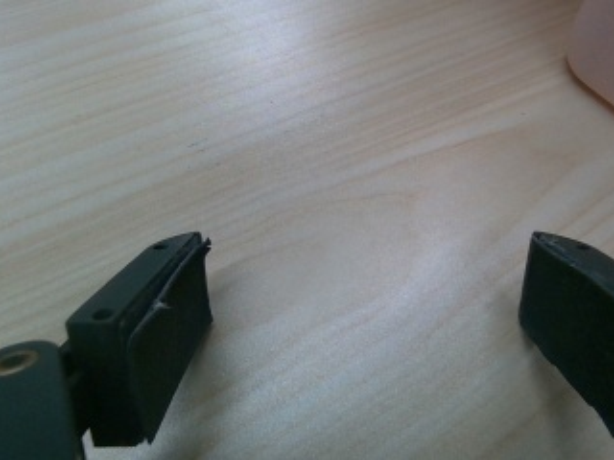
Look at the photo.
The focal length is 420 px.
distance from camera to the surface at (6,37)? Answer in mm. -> 159
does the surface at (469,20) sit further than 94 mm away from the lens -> yep
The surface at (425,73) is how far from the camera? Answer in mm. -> 146
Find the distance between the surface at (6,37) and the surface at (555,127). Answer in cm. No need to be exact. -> 20
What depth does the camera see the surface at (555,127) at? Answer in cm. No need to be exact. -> 13
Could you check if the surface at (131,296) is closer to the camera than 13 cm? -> yep
